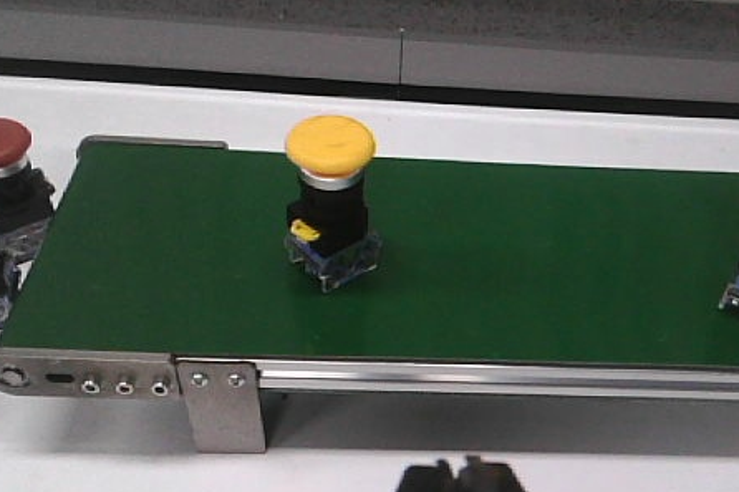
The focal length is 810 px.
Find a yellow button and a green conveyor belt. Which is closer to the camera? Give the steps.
Yellow button: at (323, 144), depth ≈ 34.2 cm
Green conveyor belt: at (514, 264), depth ≈ 40.8 cm
Comparison: 34.2 < 40.8
Closer to the camera: yellow button
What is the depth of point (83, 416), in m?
0.407
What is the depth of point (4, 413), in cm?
40.4
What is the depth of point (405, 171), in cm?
45.1
